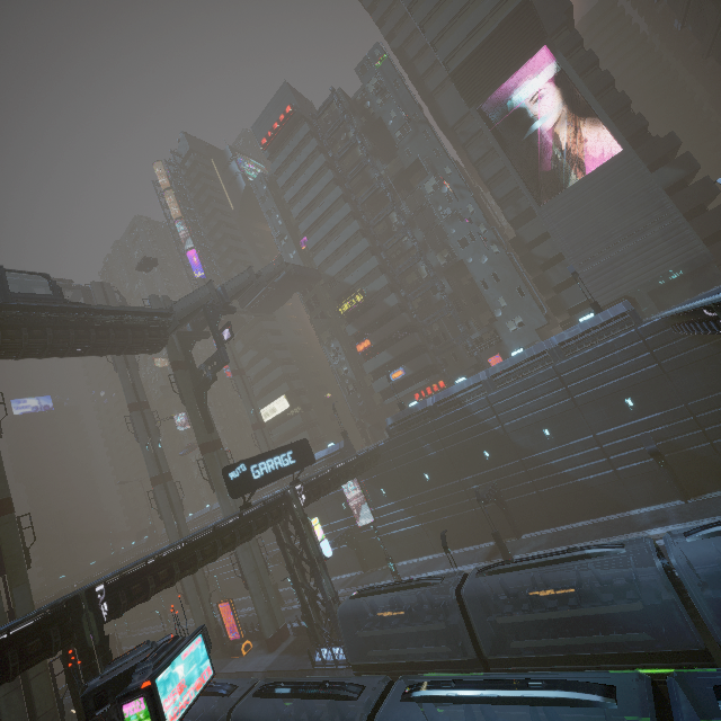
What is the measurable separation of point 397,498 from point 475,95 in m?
46.0

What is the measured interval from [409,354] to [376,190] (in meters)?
23.0

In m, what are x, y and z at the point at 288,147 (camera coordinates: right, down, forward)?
(-11.06, -33.01, 55.75)

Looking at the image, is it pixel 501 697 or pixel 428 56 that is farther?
pixel 428 56

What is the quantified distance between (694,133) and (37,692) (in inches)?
5101

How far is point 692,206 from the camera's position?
113 feet

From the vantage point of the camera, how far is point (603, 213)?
3578 centimetres

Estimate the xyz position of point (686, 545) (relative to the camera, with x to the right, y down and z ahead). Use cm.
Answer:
(1848, 1050, 2042)

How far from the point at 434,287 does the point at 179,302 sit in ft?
99.4

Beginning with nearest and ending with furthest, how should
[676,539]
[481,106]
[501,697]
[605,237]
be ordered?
[501,697]
[676,539]
[605,237]
[481,106]

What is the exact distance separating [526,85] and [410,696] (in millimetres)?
69720

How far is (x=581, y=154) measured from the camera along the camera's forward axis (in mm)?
52656

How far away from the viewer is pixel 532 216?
42.4 meters

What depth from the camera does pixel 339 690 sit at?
13125 millimetres

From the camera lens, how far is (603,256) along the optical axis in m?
36.0

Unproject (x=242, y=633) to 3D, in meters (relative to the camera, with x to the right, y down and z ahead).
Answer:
(-10.97, 25.46, 33.59)

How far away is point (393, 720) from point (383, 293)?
42.3m

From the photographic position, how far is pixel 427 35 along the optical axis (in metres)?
41.3

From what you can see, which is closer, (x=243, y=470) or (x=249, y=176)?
(x=243, y=470)

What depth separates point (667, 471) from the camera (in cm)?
2502

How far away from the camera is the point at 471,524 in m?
33.8

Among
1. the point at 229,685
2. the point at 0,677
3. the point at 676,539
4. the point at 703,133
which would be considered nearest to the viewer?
the point at 0,677

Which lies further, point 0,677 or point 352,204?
point 352,204
